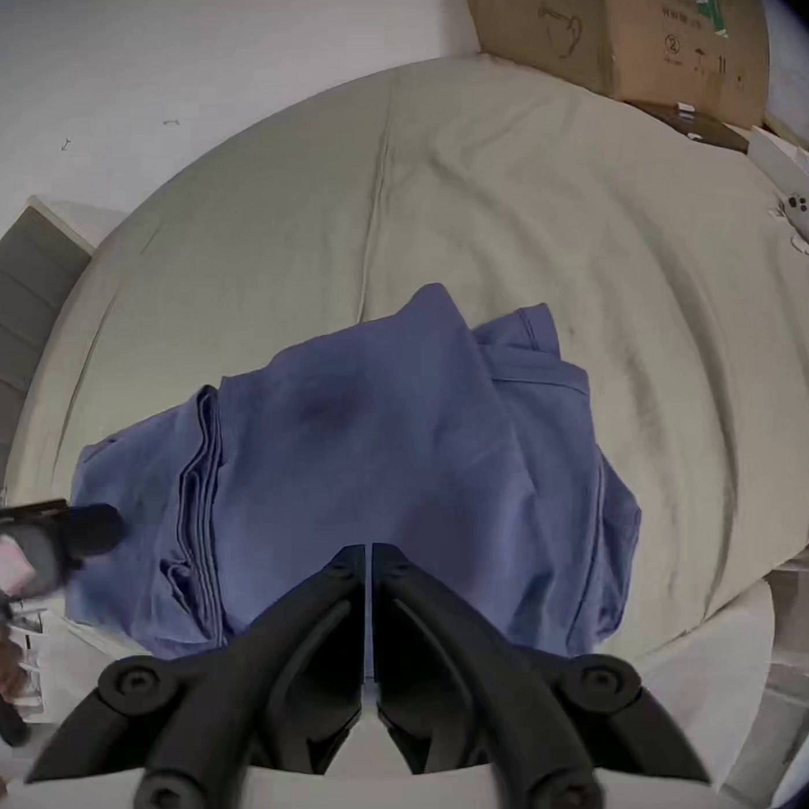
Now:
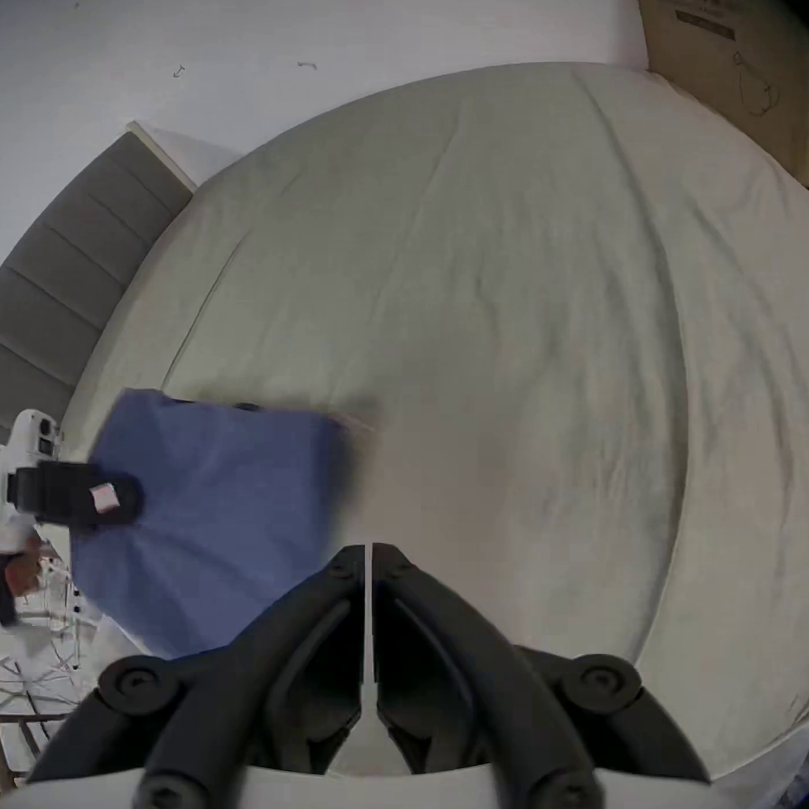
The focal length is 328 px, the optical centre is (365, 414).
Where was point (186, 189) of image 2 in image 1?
[85, 252]
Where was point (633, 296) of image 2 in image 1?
[340, 249]
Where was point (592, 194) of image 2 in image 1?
[339, 184]
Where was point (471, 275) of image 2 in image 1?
[235, 279]
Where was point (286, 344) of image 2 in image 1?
[133, 361]
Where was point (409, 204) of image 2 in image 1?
[215, 237]
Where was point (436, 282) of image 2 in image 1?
[215, 290]
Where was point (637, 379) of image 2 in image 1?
[327, 307]
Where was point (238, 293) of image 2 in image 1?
[112, 334]
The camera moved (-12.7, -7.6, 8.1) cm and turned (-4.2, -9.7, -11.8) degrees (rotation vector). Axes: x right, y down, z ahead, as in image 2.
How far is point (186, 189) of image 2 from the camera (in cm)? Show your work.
Same point in image 1: (85, 252)
Lens distortion: too large to triangulate
Depth by eye ≈ 86.4 cm
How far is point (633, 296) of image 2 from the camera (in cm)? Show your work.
Same point in image 1: (340, 249)
Lens distortion: too large to triangulate
Depth by eye ≈ 16.3 cm
